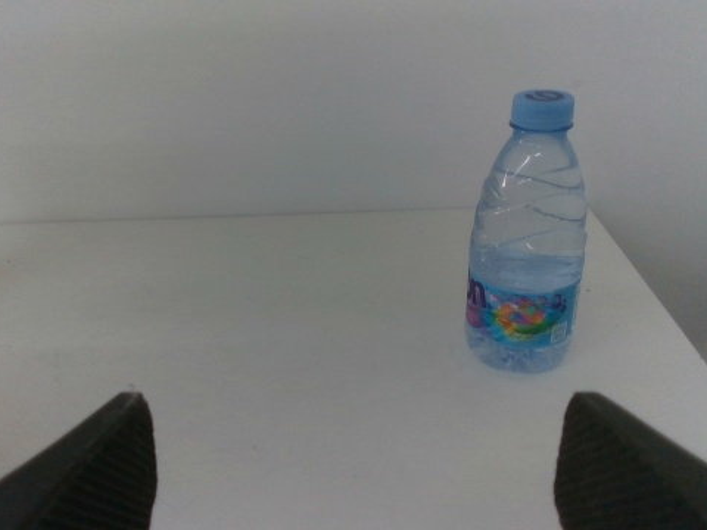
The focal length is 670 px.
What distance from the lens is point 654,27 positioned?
56.8 cm

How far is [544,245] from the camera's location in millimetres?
370

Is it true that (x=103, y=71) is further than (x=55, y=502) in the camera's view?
Yes

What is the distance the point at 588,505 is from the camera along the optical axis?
108 mm

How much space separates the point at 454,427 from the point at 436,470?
34 millimetres

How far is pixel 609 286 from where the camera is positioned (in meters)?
0.52

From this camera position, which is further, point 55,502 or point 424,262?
point 424,262

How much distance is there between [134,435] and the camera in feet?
0.34

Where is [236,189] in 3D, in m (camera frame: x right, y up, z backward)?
(-0.114, 0.074, -0.644)

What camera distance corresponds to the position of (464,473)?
35.0 cm

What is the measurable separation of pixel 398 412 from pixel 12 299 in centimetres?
32.1

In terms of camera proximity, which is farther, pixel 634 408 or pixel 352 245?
pixel 352 245

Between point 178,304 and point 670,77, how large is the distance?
17.93 inches

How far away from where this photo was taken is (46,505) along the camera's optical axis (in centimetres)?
7.7

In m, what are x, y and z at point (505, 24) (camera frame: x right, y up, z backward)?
(0.127, 0.202, -0.567)

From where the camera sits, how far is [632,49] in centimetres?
57.7

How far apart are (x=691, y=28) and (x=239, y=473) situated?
0.51 meters
